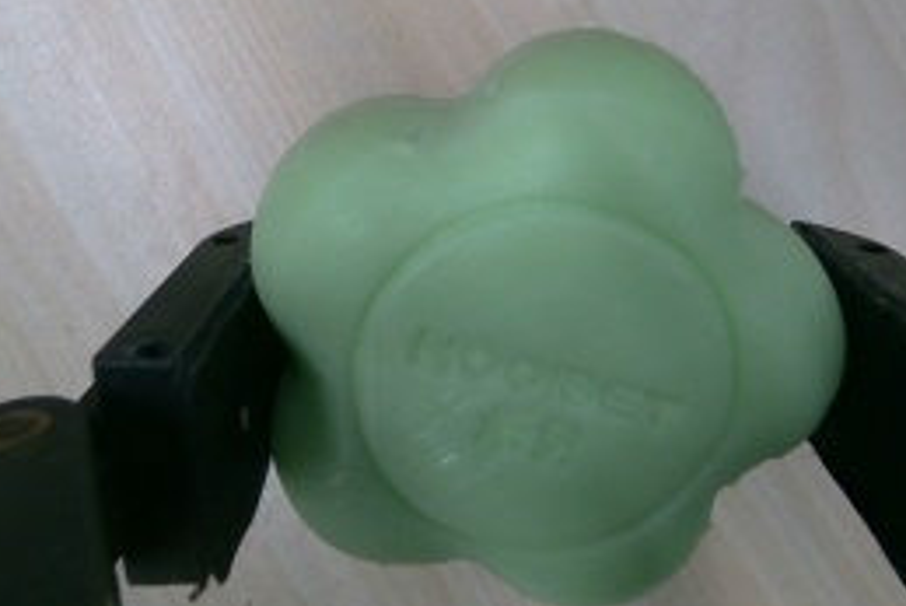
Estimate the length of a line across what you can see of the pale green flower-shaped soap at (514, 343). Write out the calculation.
True size: about 5.7 cm
Opposite edges: (278, 428), (798, 241)
Size in pixels = sqrt((798 - 278)^2 + (428 - 241)^2) = 553 px
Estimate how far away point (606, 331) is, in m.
0.067
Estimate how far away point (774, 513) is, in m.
0.156
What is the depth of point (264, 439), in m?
0.080
